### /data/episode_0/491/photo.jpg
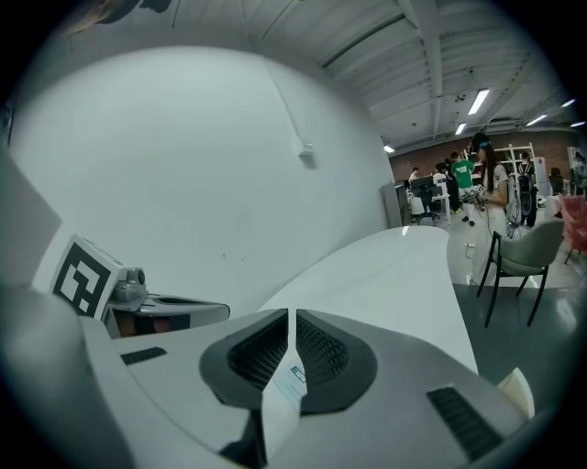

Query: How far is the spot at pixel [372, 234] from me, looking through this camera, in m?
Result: 1.091 meters.
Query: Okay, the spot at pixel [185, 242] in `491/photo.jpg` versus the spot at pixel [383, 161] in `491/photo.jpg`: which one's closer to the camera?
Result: The spot at pixel [185, 242] in `491/photo.jpg`.
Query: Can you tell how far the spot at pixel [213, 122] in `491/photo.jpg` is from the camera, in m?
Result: 0.392 meters.
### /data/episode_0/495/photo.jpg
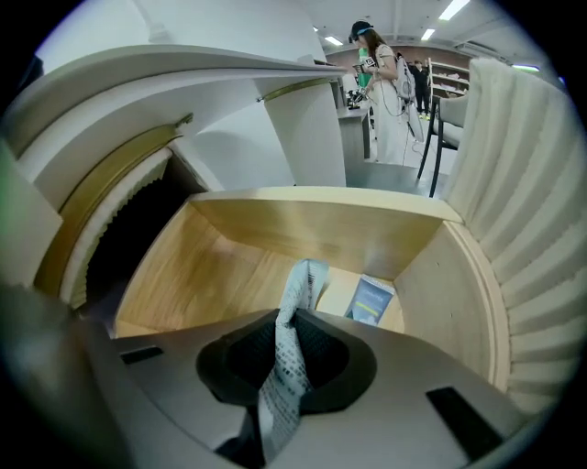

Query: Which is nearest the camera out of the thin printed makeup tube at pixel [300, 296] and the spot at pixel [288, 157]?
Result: The thin printed makeup tube at pixel [300, 296].
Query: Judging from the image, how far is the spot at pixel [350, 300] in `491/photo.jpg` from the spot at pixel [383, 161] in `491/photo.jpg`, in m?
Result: 1.986 meters.
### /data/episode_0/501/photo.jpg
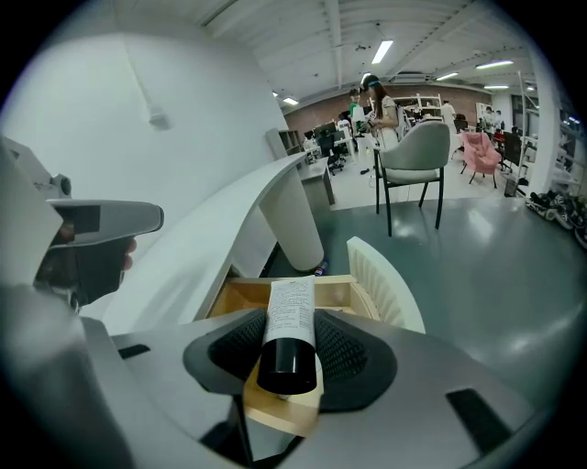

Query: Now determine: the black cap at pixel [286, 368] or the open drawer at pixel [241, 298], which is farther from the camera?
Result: The open drawer.
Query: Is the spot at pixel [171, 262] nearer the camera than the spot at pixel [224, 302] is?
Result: Yep.
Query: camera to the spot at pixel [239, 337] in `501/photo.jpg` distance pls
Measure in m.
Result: 0.069 meters.
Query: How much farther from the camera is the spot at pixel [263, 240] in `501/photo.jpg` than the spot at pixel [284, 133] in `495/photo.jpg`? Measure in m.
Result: 0.654 meters.
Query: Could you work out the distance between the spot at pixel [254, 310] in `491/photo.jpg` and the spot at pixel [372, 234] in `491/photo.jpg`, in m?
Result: 1.085 meters.
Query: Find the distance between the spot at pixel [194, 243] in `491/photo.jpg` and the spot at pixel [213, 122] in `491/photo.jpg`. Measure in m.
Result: 0.461 meters.
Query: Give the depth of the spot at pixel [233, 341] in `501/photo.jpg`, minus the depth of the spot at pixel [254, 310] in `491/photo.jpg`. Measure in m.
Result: -0.423 meters.
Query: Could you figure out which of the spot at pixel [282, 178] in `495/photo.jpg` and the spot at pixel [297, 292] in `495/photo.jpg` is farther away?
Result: The spot at pixel [282, 178] in `495/photo.jpg`.
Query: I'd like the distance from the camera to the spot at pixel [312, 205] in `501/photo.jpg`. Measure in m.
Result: 1.661 meters.
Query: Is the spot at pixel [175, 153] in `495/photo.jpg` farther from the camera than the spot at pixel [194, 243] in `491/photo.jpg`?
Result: Nope.
